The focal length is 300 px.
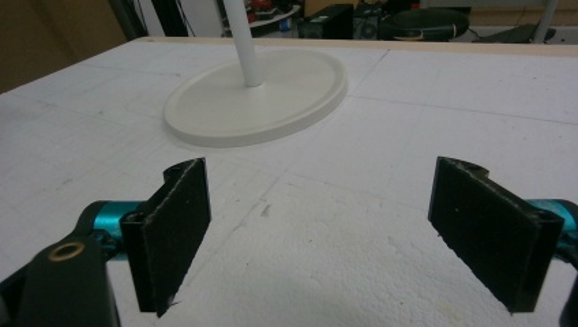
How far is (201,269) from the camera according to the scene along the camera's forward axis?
0.562ft

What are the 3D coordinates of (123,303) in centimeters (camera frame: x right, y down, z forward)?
(-9.1, 7.8, 16.3)

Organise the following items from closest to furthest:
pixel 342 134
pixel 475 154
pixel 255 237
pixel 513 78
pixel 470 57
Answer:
1. pixel 255 237
2. pixel 475 154
3. pixel 342 134
4. pixel 513 78
5. pixel 470 57

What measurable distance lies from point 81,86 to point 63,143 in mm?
211

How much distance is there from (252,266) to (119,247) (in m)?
0.11

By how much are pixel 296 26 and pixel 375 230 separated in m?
2.83

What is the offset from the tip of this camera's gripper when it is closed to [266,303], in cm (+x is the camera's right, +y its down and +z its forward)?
(-2.0, 6.4, 3.7)

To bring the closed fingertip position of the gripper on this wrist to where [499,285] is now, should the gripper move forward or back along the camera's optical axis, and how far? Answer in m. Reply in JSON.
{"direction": "back", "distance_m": 0.040}

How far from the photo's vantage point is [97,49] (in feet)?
4.31

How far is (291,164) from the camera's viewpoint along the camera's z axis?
0.762 ft

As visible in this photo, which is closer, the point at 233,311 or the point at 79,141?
the point at 233,311

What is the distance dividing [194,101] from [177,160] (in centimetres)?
9.4

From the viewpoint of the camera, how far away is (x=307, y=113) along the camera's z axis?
0.27 metres

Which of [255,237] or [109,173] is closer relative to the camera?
[255,237]

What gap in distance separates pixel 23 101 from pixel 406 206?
0.60 metres

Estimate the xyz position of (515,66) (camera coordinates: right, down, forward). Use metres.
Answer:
(0.227, -0.097, 0.294)

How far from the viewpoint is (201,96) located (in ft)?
1.11

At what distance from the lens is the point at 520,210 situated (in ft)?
0.21

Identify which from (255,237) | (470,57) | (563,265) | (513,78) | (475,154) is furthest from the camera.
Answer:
(470,57)

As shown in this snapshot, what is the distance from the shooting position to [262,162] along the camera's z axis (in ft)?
0.79

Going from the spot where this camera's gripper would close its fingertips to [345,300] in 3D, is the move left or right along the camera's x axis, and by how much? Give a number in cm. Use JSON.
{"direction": "right", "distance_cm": 1.9}

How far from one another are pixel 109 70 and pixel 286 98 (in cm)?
41.8

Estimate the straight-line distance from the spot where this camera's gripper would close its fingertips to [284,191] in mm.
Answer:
99

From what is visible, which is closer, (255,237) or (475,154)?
(255,237)

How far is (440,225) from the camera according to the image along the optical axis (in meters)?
0.10

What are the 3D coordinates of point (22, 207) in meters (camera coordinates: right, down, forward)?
(-0.225, 0.038, 0.249)

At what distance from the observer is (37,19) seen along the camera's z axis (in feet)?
3.67
